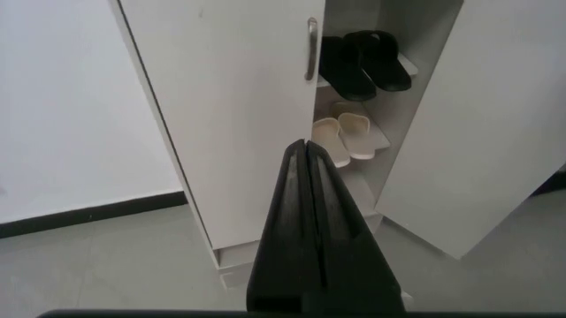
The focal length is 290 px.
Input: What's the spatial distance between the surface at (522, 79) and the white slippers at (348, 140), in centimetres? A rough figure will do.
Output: 35
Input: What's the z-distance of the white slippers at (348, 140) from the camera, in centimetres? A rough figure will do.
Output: 72
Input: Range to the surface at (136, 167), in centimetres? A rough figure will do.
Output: 86
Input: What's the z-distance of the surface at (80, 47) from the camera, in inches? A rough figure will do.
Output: 24
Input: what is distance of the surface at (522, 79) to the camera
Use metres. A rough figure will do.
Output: 0.44
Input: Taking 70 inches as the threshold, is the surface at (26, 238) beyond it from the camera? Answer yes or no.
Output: No.
